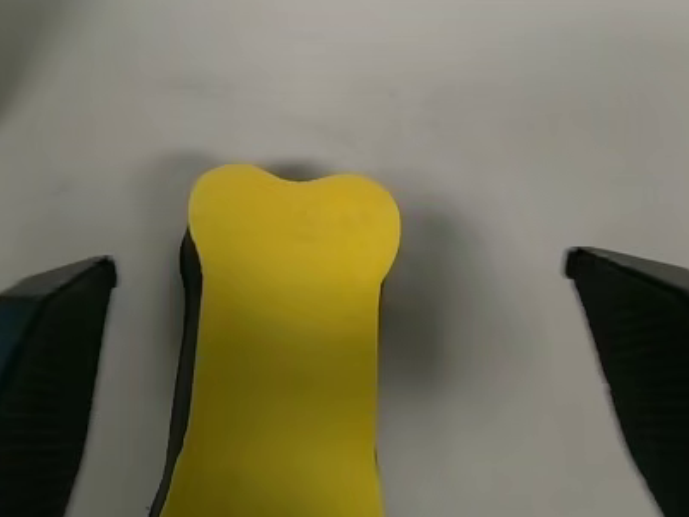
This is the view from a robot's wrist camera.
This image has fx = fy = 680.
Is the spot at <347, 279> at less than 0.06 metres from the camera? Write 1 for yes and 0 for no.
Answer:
0
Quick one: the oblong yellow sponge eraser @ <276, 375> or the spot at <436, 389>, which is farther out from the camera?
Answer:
The spot at <436, 389>.
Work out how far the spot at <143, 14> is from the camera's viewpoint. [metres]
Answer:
Around 0.114 metres.
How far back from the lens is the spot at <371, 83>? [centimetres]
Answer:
Around 12.6 centimetres.
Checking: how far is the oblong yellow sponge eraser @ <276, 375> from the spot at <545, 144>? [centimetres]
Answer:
Around 7.0 centimetres.
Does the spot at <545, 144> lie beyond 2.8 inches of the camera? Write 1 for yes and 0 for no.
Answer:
1
